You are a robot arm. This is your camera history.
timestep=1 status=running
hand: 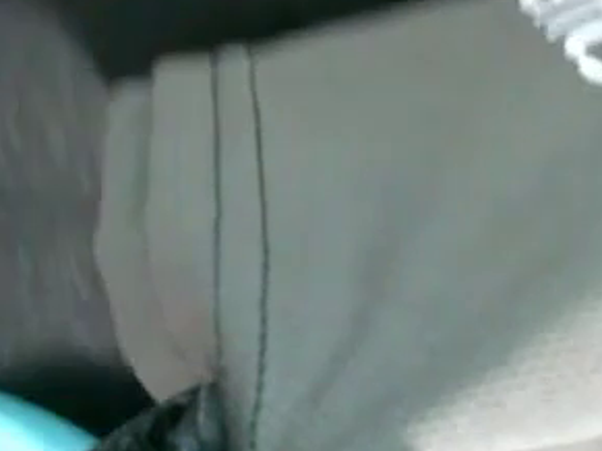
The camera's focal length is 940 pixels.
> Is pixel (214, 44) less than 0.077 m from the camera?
No.
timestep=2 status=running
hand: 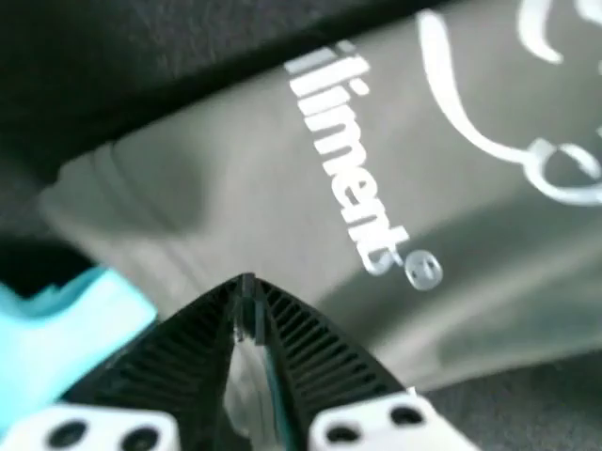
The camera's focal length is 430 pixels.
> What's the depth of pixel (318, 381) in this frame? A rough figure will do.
From the lens, pixel (318, 381) is about 0.08 m away.
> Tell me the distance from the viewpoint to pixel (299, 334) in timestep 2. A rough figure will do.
The z-distance from the camera to pixel (299, 334) in timestep 2 is 0.10 m.
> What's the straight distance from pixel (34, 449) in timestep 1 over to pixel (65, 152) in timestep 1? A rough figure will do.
Measured in 3D, the distance from pixel (34, 449) in timestep 1 to pixel (65, 152) in timestep 1 is 0.06 m.
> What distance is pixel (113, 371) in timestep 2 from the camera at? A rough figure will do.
The range from the camera to pixel (113, 371) in timestep 2 is 0.08 m.
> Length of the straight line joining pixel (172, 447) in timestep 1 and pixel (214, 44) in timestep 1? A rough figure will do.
Taking depth into account, pixel (172, 447) in timestep 1 and pixel (214, 44) in timestep 1 are 0.10 m apart.
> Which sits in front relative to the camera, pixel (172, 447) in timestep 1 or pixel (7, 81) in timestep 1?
Weighing pixel (172, 447) in timestep 1 against pixel (7, 81) in timestep 1 for camera distance, the nearer is pixel (172, 447) in timestep 1.
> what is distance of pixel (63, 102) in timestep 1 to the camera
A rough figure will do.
From the lens, pixel (63, 102) in timestep 1 is about 0.20 m away.
